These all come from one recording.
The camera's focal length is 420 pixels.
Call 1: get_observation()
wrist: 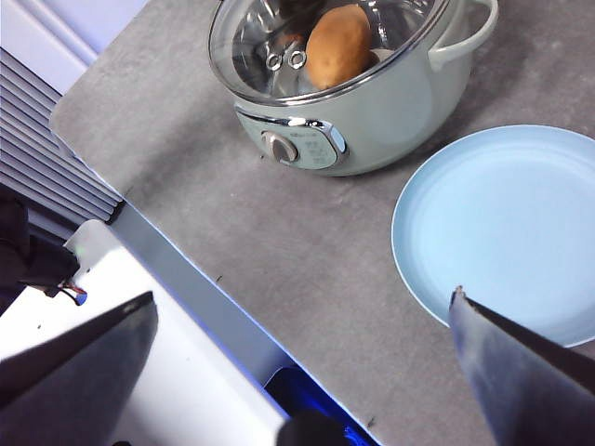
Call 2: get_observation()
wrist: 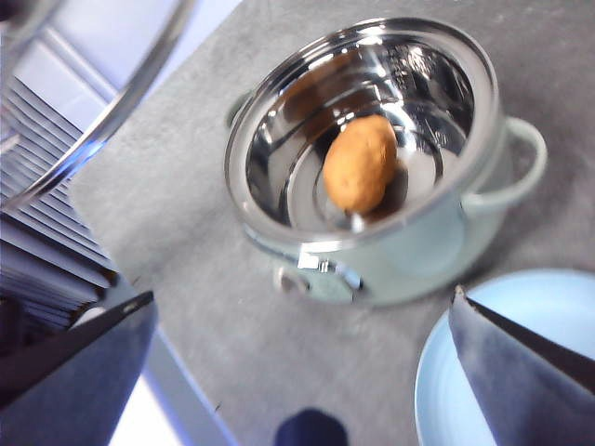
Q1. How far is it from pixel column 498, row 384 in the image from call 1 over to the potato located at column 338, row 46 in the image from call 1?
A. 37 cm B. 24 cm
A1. A

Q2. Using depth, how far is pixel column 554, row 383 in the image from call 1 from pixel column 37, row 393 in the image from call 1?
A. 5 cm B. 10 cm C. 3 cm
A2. B

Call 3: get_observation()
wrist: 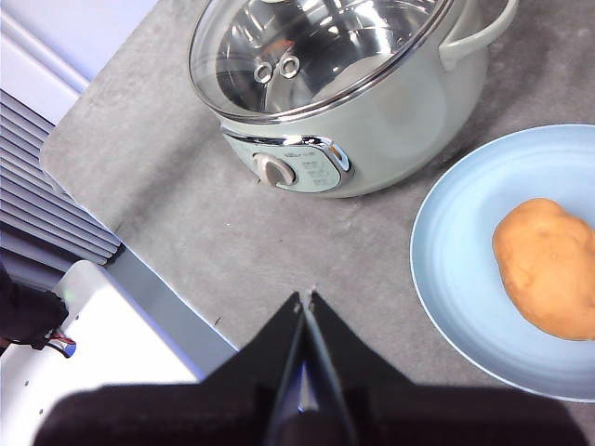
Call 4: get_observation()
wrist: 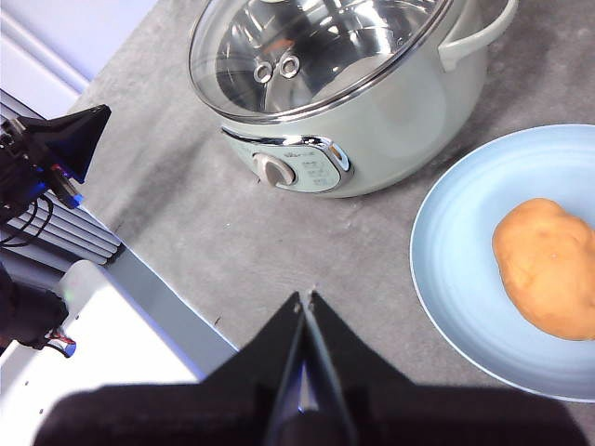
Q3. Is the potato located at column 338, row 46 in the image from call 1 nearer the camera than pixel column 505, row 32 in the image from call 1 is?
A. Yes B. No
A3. A

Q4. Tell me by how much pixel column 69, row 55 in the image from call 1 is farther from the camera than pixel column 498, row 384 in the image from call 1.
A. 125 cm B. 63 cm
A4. A

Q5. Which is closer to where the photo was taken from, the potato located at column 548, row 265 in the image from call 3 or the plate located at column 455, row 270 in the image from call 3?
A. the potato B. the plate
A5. A

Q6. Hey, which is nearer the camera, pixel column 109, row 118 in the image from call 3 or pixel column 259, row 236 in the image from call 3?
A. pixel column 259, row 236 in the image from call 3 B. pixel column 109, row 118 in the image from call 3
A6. A

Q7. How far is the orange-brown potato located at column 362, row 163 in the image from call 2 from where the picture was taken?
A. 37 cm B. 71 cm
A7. A

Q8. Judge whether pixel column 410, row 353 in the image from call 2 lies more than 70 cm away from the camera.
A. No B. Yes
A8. A

